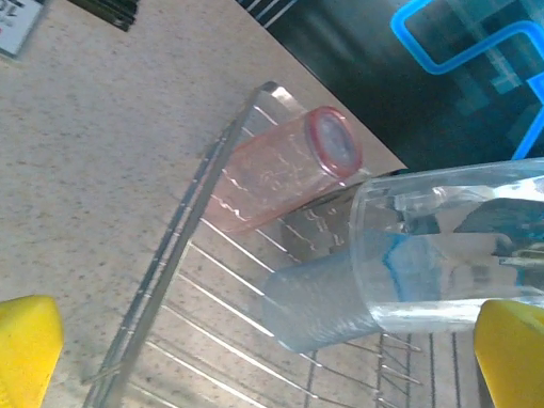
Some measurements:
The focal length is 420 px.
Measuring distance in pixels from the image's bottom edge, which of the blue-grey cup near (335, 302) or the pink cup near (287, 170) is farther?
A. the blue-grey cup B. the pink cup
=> B.
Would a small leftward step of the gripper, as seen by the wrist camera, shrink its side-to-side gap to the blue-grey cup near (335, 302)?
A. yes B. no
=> B.
